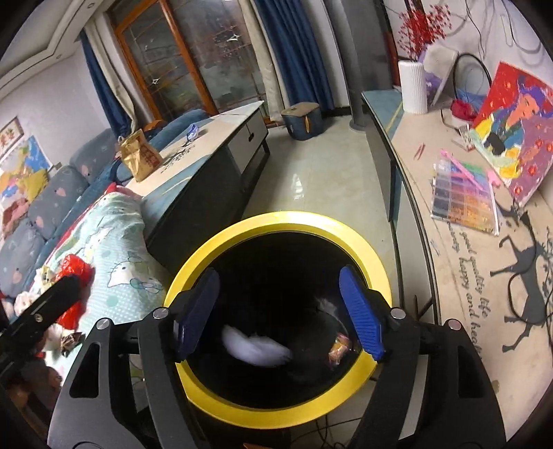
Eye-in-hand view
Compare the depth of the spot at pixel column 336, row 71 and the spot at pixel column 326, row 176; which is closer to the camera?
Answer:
Between the spot at pixel column 336, row 71 and the spot at pixel column 326, row 176, the one more in the foreground is the spot at pixel column 326, row 176.
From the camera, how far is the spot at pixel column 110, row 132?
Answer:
In camera coordinates, the spot at pixel column 110, row 132 has a depth of 2.23 metres.
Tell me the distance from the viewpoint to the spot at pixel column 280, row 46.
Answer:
The z-distance from the camera to the spot at pixel column 280, row 46 is 1.32 metres.
